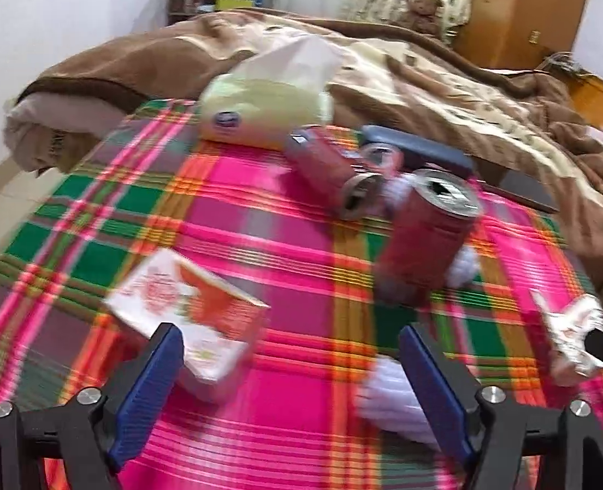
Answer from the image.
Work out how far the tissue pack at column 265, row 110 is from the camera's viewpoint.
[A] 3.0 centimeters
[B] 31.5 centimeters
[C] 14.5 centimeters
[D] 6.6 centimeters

B

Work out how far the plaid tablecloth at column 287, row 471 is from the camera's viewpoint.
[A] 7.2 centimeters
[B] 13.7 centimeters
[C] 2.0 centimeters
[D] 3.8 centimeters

B

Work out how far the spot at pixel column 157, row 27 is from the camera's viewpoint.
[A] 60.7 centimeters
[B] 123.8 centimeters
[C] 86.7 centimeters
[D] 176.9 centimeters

D

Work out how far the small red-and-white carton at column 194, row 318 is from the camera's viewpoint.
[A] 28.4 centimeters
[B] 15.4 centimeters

B

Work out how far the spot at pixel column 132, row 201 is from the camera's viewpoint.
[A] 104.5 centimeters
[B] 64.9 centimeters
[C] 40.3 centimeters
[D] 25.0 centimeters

D

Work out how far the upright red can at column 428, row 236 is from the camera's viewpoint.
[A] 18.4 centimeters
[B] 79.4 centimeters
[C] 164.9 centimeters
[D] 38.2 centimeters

A

